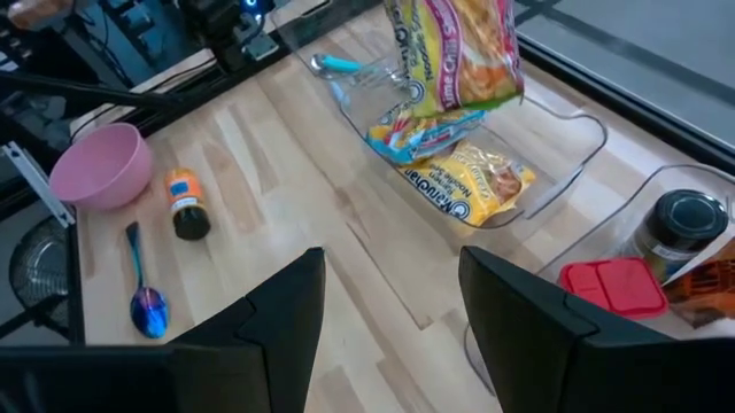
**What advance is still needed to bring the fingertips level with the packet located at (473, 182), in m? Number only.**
0.294

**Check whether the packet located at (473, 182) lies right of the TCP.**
yes

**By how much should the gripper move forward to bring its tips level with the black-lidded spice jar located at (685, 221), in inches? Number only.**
6.3

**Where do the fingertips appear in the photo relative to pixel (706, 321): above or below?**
above

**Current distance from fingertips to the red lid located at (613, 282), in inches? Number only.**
10.2

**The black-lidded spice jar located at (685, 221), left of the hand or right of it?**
right

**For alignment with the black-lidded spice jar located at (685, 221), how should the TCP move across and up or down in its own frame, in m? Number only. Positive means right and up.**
0.229, -0.055

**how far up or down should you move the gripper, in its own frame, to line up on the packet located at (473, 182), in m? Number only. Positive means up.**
-0.066

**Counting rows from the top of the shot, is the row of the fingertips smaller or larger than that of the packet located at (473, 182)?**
larger

